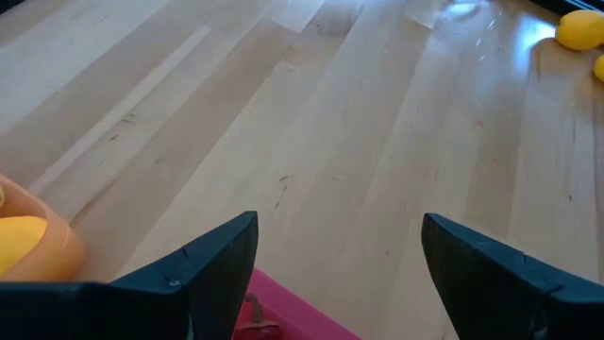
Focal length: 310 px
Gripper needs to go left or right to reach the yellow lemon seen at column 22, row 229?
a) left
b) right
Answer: a) left
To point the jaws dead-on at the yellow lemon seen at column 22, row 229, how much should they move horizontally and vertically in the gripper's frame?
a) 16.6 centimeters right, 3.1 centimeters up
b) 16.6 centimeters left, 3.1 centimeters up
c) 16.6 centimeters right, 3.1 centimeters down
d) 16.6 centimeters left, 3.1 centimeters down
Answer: d) 16.6 centimeters left, 3.1 centimeters down
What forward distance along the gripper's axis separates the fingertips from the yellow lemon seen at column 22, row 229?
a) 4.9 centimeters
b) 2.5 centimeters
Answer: a) 4.9 centimeters
